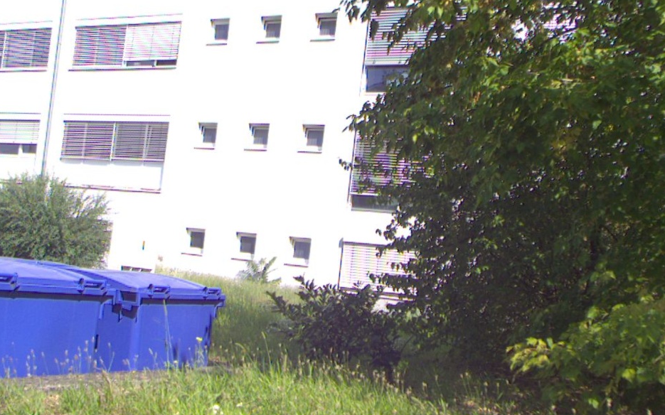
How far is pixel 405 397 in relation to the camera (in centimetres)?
469

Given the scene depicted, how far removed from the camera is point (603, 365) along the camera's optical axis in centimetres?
387

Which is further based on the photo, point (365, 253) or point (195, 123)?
point (195, 123)

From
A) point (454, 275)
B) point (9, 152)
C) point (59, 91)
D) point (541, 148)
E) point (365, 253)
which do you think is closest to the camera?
point (541, 148)

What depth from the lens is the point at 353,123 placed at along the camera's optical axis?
20.3ft

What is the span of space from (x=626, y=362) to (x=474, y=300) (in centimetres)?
259

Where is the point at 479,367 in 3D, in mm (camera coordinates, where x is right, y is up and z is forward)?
(1706, -1811, 8318)

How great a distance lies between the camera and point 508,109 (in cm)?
430

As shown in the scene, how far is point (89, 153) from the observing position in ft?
81.6

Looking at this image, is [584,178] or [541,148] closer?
[541,148]

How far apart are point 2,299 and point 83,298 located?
0.65 metres

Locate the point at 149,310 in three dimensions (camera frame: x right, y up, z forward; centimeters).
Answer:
(-131, -71, 487)

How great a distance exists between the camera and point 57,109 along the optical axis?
2296 centimetres

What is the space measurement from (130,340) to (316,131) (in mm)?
15624

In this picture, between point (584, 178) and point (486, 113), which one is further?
point (584, 178)

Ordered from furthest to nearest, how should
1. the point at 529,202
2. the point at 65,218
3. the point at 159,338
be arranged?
the point at 65,218 → the point at 529,202 → the point at 159,338

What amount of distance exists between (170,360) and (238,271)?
49.1 feet

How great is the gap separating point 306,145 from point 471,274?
1352cm

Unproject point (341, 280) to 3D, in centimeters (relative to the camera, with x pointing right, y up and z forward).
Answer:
(20, -189, 1889)

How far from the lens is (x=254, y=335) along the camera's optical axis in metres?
9.03

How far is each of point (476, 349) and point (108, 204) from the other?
1312cm

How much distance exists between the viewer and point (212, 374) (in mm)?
5027

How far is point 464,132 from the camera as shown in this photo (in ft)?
19.6
